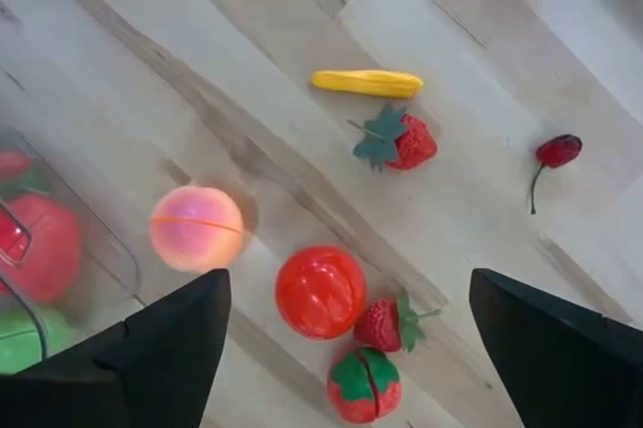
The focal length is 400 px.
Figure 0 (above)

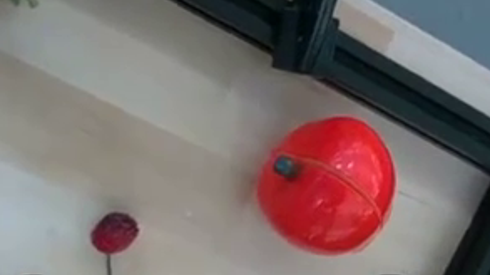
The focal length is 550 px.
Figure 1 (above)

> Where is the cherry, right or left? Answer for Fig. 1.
Left.
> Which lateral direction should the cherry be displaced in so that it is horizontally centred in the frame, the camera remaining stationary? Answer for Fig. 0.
Left.
